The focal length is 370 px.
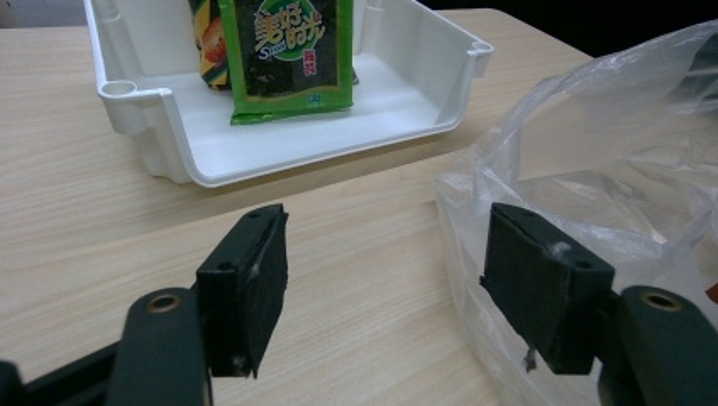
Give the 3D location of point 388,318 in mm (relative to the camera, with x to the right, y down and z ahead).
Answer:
(17, 66, 211)

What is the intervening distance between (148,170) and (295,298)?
141mm

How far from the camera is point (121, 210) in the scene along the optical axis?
0.784 feet

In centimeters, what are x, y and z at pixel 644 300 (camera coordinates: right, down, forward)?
(5.0, 1.7, 6.4)

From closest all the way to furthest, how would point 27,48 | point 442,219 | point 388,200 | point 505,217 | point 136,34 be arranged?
point 505,217, point 442,219, point 388,200, point 136,34, point 27,48

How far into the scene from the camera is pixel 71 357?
0.568ft

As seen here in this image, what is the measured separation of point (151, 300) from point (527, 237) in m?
0.078

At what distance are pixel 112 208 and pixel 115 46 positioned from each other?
0.545ft

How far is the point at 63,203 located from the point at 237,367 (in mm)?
238

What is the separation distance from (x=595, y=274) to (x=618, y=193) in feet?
0.968

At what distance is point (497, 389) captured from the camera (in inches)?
7.51

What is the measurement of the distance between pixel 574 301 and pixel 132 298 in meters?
0.211

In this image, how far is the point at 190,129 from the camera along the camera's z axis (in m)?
0.307

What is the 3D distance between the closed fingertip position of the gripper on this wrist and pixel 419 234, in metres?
0.152

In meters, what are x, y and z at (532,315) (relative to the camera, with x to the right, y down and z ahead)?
(0.038, 0.025, 0.080)

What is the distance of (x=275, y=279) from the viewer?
0.289ft

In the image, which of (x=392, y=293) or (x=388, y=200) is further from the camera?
(x=388, y=200)

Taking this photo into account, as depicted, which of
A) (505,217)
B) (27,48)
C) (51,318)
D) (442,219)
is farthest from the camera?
(27,48)

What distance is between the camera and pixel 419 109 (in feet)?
1.244

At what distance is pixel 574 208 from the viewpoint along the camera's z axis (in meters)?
0.295

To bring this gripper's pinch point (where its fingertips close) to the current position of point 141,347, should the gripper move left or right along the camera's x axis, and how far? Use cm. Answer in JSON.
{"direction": "left", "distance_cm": 4.3}

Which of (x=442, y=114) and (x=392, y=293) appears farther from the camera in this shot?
(x=442, y=114)

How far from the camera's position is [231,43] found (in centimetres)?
28.2

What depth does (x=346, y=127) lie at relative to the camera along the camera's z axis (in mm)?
339

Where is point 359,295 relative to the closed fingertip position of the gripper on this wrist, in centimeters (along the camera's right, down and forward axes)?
(-0.9, 4.7, 10.6)

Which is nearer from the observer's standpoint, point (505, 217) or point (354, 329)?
point (505, 217)

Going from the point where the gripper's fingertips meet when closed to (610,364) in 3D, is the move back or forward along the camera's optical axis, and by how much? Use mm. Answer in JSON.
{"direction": "back", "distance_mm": 47}
